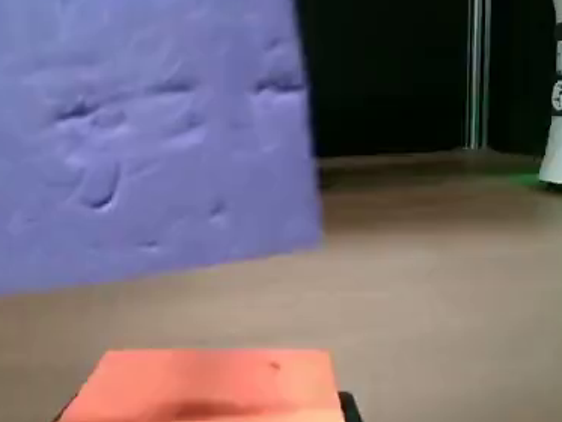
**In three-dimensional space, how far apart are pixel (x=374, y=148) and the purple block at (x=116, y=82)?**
1344 mm.

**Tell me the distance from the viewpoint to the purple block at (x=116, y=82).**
86 mm.

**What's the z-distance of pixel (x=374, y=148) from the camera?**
1402 mm.

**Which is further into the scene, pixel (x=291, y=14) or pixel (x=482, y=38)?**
Pixel (x=482, y=38).

